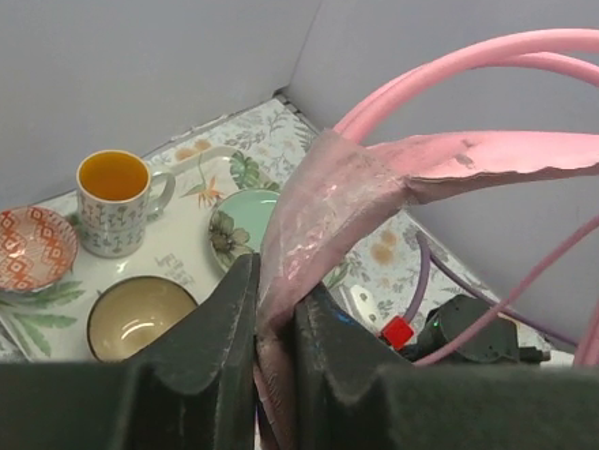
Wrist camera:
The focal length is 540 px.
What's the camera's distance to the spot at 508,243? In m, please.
0.903 metres
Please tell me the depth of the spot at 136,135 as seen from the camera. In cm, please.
81.3 centimetres
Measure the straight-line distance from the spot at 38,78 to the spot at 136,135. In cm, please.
22.3 centimetres
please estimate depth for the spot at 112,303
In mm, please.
617 millimetres
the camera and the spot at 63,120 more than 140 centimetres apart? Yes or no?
No
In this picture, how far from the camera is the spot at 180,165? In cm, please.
83.2 centimetres
